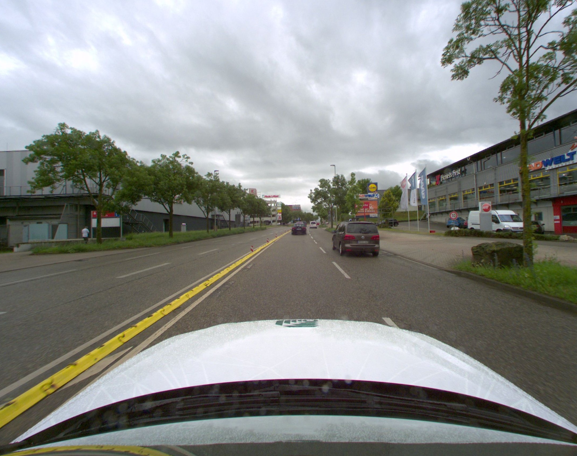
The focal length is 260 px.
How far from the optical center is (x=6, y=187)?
32.5 metres

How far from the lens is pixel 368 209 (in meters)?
57.9

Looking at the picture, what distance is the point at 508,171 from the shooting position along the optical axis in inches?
1314

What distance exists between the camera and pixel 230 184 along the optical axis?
46.3 m

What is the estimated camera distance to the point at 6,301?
6.00 m

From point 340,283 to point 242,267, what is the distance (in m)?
3.74

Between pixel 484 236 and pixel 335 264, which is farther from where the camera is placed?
pixel 484 236

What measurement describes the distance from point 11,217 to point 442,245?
43.5m

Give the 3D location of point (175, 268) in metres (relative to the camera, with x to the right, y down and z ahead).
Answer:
(-4.01, 1.41, 9.37)

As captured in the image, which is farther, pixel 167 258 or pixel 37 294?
pixel 167 258

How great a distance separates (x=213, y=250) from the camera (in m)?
15.8

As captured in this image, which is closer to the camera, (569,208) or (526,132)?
(526,132)

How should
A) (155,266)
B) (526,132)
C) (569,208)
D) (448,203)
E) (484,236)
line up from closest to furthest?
(526,132)
(155,266)
(484,236)
(569,208)
(448,203)

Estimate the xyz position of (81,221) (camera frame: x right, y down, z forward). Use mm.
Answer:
(-24895, -862, 31688)

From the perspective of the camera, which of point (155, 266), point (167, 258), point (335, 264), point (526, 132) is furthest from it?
point (167, 258)

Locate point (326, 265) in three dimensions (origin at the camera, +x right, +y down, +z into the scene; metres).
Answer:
(1.31, 1.27, 9.04)

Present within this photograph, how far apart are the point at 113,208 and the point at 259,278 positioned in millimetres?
24457

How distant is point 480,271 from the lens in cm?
682

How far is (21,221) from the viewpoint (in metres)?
30.2

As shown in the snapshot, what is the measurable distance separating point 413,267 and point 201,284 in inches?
261

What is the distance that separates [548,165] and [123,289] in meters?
39.5

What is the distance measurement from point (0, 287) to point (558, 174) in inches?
1658

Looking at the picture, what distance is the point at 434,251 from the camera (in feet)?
37.6
